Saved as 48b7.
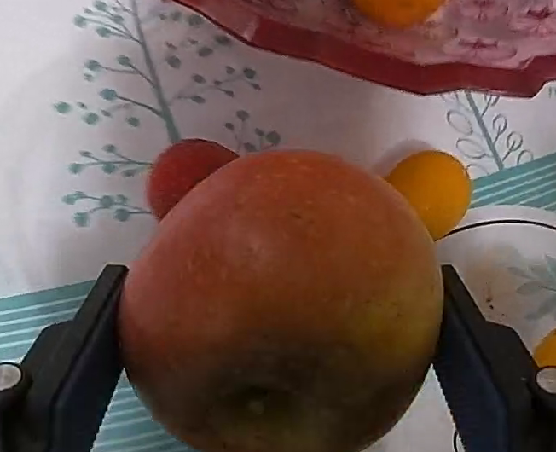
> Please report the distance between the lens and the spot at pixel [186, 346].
8.7 cm
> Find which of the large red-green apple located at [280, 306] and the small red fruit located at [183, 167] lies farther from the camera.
The small red fruit
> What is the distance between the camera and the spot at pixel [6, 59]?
18.3 cm
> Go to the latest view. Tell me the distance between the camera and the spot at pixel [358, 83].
20.9 cm
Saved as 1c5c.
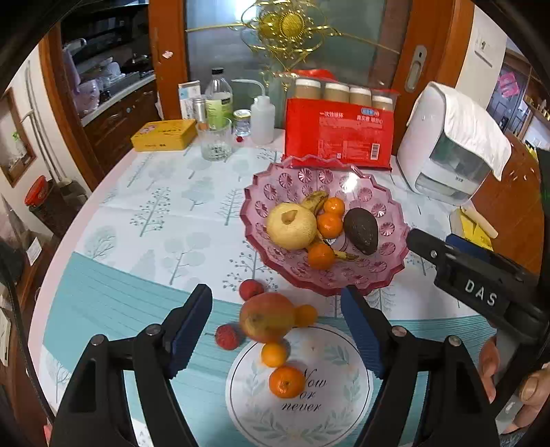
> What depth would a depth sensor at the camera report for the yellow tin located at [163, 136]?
46.7 cm
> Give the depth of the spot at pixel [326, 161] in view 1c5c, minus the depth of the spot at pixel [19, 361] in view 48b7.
23.0 cm
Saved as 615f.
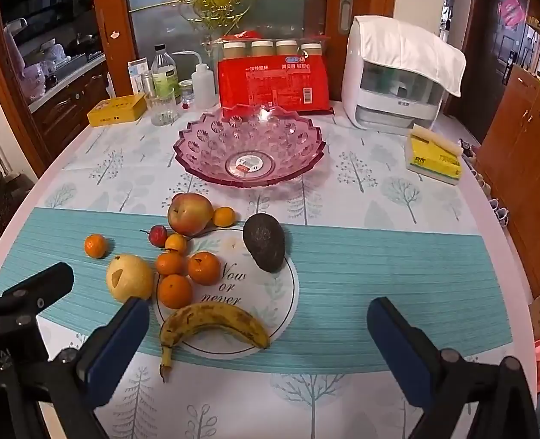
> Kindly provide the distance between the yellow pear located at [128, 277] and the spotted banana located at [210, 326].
12.2 cm
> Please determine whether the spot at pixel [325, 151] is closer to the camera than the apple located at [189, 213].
No
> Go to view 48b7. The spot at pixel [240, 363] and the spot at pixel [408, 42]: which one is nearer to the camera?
The spot at pixel [240, 363]
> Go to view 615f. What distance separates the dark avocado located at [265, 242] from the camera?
34.4 cm
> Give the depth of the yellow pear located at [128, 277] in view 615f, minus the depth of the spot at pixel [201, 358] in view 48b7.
20.5 cm
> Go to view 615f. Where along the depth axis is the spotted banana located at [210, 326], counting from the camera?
31.0 cm
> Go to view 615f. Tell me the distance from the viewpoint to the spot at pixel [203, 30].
63.0 cm
